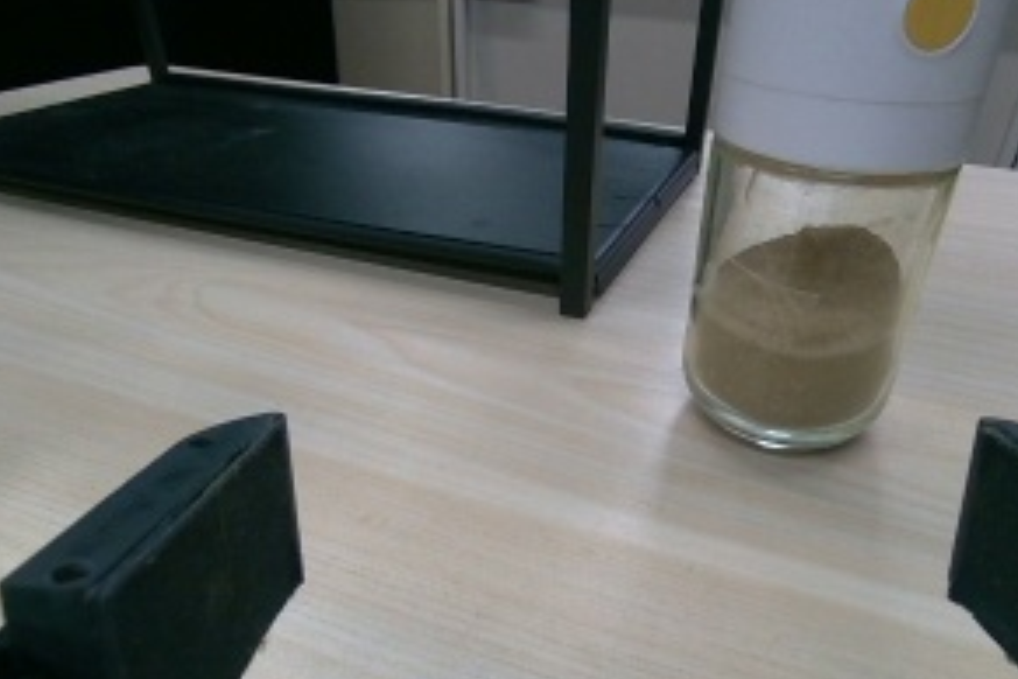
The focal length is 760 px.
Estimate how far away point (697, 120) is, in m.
0.421
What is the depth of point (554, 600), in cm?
17.0
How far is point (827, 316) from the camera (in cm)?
18.6
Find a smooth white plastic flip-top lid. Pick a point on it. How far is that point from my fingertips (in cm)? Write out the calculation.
Where the fingertips would meet: at (611, 440), depth ≈ 11.2 cm
Smooth white plastic flip-top lid: at (858, 54), depth ≈ 15.4 cm
Ahead = object depth − fingertip depth = 15.4 − 11.2 = 4.2 cm
Right of the fingertips ≈ 5.4 cm
Down from the fingertips ≈ -7.6 cm
Total distance = √(ahead² + right² + down²) = √(4.2² + 5.4² + (-7.6)²) = 10.2 cm
